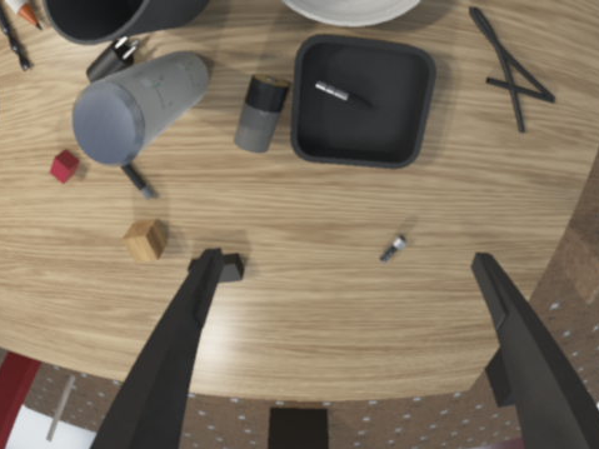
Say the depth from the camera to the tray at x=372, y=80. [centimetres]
approximately 26.8 centimetres
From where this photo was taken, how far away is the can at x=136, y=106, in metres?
approximately 0.162 metres
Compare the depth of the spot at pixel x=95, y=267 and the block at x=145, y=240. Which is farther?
the spot at pixel x=95, y=267
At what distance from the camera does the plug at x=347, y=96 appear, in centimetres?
approximately 27.0 centimetres
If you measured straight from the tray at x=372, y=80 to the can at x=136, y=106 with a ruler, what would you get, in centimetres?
approximately 19.3 centimetres
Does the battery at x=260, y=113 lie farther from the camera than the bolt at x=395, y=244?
no
